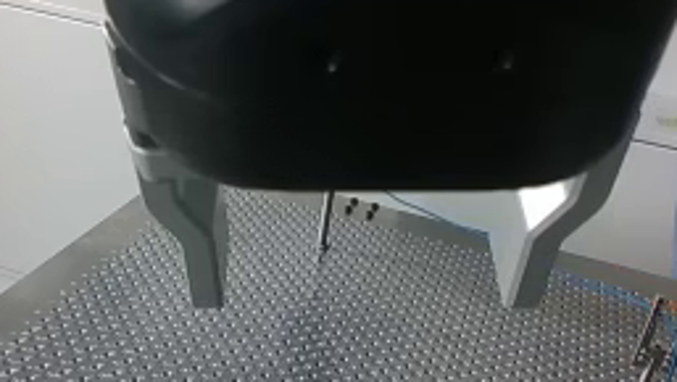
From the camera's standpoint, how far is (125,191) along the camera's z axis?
70.69 inches

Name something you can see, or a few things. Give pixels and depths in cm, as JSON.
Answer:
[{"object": "clip post", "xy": [649, 362], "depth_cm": 64.7}]

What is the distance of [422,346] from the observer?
807 millimetres

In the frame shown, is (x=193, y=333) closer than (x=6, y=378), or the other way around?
(x=6, y=378)

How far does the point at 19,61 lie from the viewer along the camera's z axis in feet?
5.71

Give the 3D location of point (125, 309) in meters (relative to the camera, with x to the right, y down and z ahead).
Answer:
(-0.213, 0.118, 0.785)

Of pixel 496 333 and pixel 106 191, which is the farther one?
pixel 106 191

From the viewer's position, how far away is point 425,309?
2.860ft

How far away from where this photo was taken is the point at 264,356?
0.75 m

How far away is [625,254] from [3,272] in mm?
1474

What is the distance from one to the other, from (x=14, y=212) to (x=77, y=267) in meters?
1.19

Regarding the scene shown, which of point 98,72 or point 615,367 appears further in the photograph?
point 98,72

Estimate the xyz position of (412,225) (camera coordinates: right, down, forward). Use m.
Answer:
(0.097, 0.045, 1.060)

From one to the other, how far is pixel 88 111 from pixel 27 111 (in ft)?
0.52

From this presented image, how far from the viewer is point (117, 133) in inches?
68.55

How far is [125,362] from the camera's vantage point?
70.9cm

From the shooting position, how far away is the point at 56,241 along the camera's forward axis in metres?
1.92

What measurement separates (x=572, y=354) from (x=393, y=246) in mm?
258
